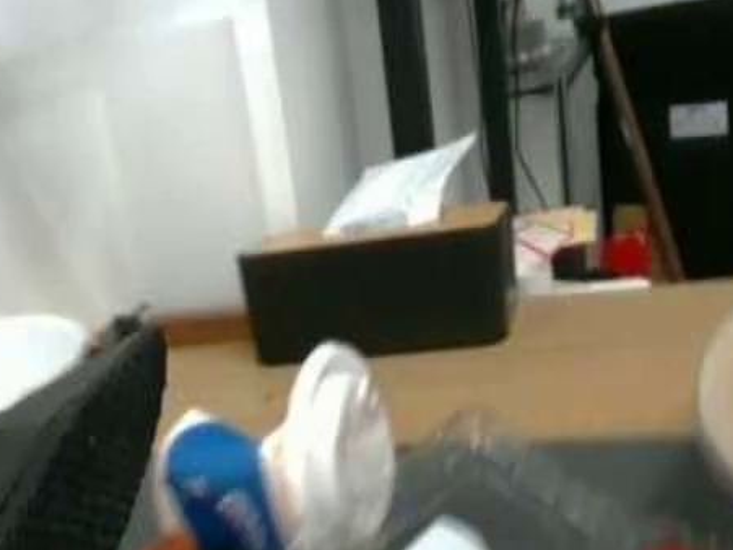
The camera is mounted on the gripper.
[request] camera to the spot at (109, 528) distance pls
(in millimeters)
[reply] 104 millimeters from the camera.
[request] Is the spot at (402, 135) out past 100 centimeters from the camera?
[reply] No
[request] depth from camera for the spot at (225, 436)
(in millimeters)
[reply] The spot at (225, 436) sits about 420 millimeters away.
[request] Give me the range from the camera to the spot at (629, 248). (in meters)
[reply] It's about 2.405 meters away.
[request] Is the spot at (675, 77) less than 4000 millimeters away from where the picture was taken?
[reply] Yes
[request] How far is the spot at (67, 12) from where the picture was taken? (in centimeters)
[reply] Roughly 80.7 centimeters from the viewpoint.
